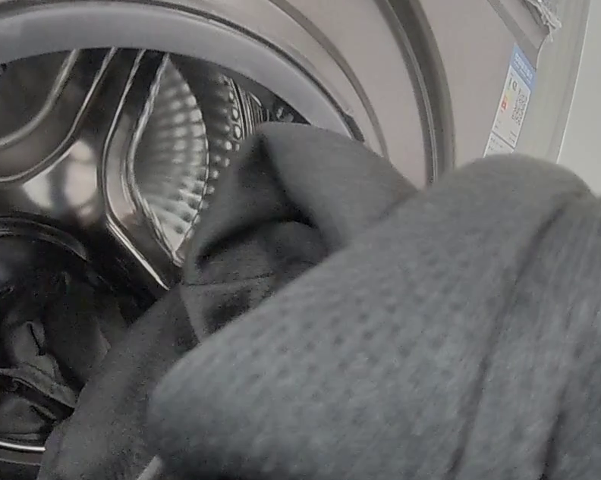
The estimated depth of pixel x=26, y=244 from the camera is 0.369 m.
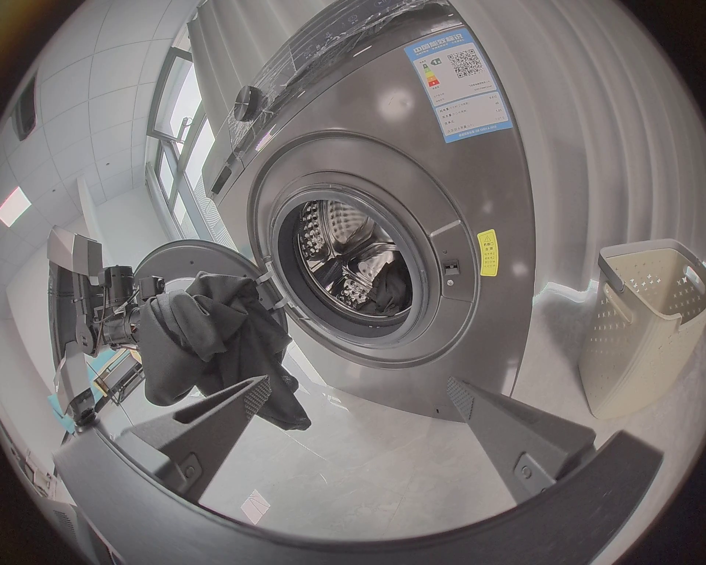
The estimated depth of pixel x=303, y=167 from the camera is 0.244 m.
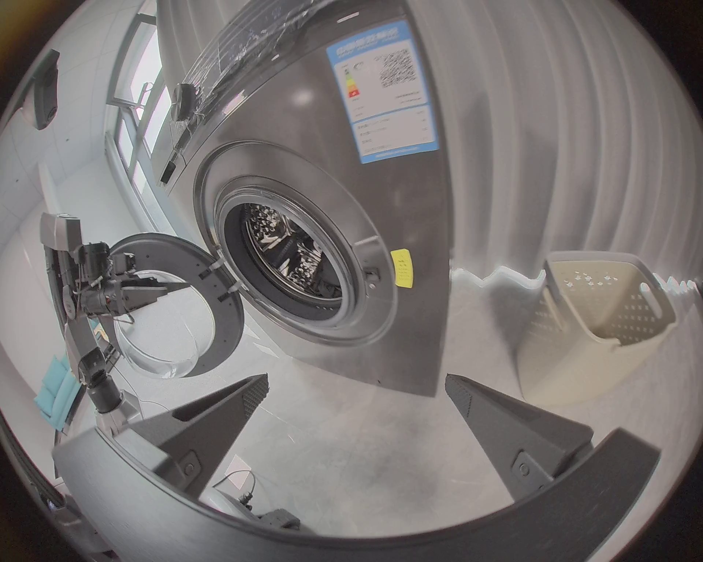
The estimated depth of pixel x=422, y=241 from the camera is 0.186 m.
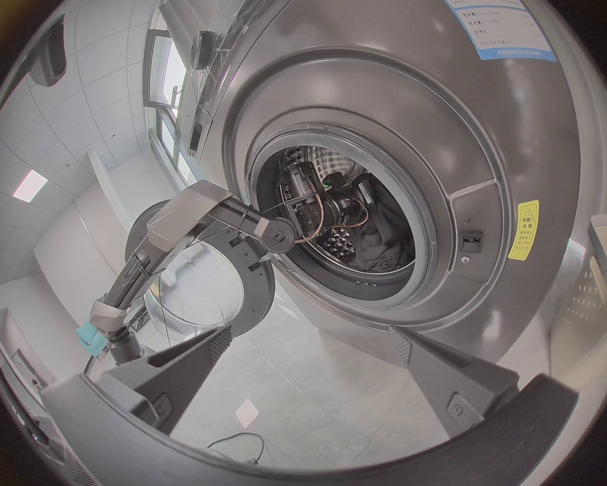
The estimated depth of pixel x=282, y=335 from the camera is 0.712 m.
